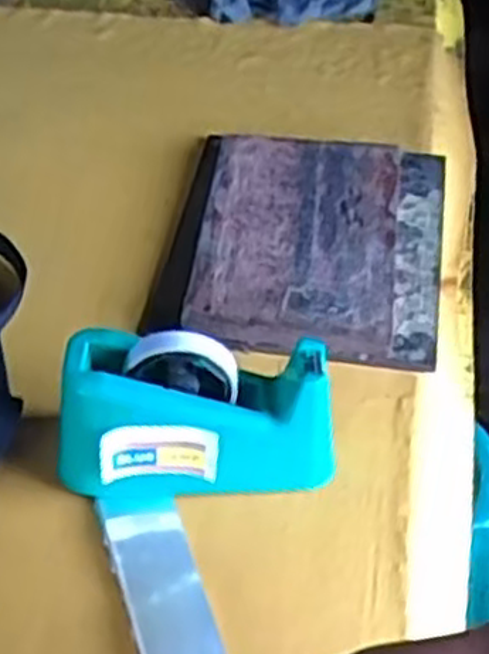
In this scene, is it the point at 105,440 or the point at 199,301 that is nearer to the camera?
the point at 105,440

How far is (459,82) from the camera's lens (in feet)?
3.775

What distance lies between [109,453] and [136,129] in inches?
19.22

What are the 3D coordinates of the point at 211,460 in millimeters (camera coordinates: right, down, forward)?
(-24, 96, 680)

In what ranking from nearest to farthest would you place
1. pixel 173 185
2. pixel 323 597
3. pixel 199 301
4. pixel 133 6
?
pixel 323 597 < pixel 199 301 < pixel 173 185 < pixel 133 6

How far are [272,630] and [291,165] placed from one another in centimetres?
48.0

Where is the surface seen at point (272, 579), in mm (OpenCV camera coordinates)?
(20, 177, 657)

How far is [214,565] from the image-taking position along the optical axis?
26.04 inches

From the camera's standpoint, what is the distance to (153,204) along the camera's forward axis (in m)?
0.969

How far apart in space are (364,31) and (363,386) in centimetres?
55.5

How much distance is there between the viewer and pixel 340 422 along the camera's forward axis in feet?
2.454

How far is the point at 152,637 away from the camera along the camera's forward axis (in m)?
0.616

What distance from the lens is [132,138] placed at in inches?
41.02

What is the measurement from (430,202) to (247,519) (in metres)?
0.399

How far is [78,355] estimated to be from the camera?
66.8 cm

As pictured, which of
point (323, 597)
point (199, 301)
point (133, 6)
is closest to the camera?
point (323, 597)

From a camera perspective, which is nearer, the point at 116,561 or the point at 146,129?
the point at 116,561

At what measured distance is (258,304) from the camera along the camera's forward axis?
0.814m

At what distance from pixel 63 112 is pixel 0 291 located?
0.899 ft

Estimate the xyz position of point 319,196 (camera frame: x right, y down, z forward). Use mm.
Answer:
(69, -120, 916)

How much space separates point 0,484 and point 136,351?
6.18 inches

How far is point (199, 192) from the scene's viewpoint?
3.289ft

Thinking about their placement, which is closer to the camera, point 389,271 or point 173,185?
point 389,271
